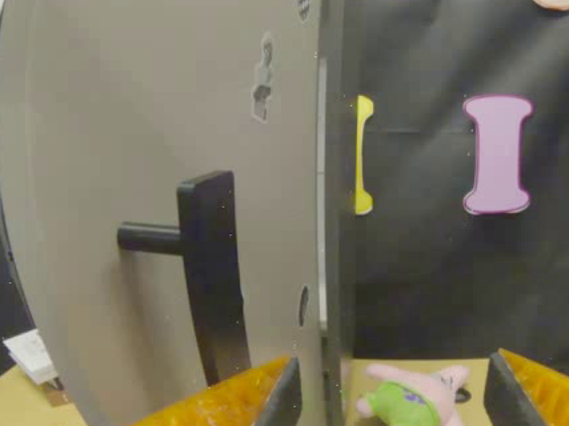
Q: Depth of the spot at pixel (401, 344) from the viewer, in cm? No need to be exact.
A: The camera is 106 centimeters from the spot at pixel (401, 344).
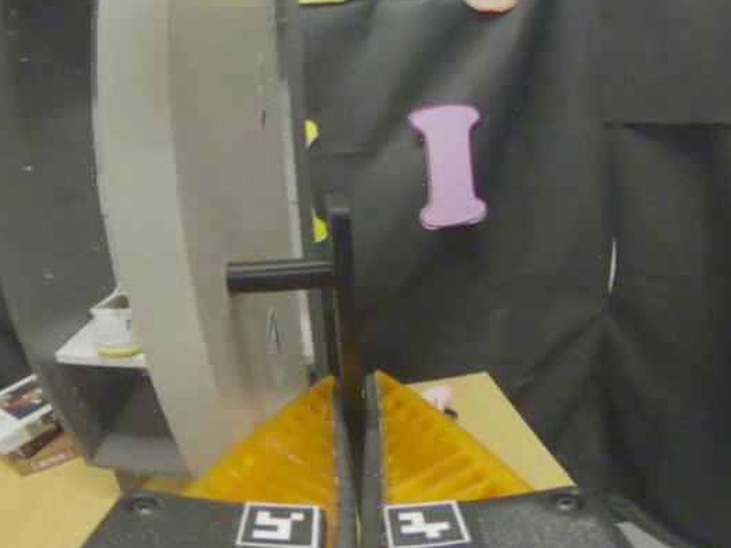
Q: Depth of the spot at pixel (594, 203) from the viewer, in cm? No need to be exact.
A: The camera is 91 centimeters from the spot at pixel (594, 203).
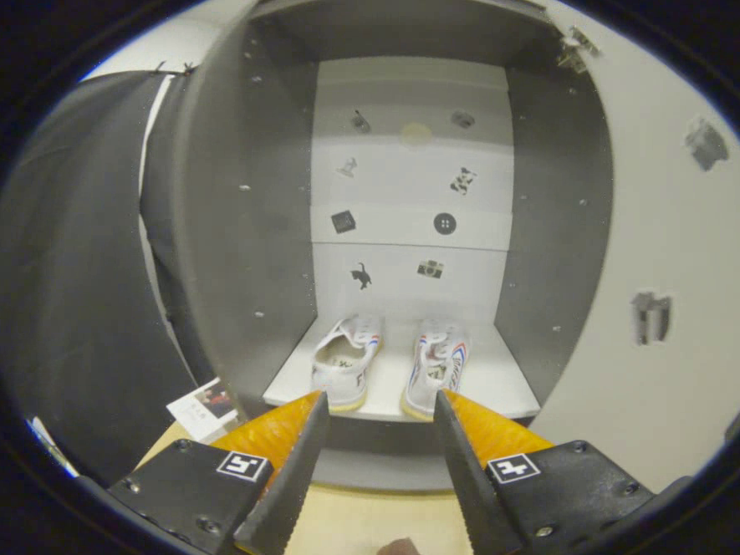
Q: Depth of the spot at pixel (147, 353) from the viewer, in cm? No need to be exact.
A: The camera is 71 centimeters from the spot at pixel (147, 353).
